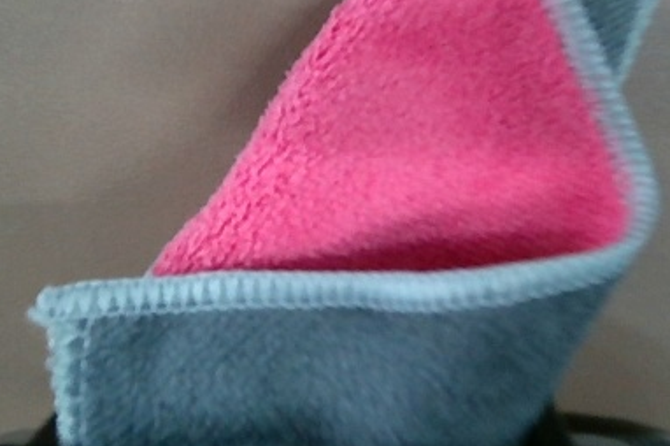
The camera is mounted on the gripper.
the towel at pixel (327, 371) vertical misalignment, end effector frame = up by 29 millimeters
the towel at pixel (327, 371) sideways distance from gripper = right by 4 millimeters
